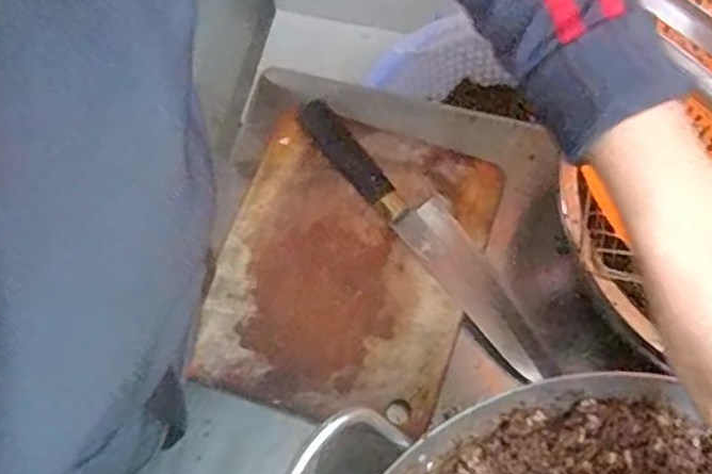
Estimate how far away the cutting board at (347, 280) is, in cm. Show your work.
Edges: (387, 133), (301, 416)
Actual size parallel to the image plane ≈ 24.8 cm
Size in the image = √((387 - 301)² + (416 - 133)²) = 296 px
Focal length ≈ 760 px
Distance from the camera = focal length · actual size / size in the image = 760 · 24.8 / 296 = 63.7 cm
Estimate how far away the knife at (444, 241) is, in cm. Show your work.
Edges: (315, 101), (556, 374)
Actual size parallel to the image plane ≈ 31.0 cm
Size in the image = √((556 - 315)² + (374 - 101)²) = 364 px
Distance from the camera = focal length · actual size / size in the image = 760 · 31.0 / 364 = 64.7 cm
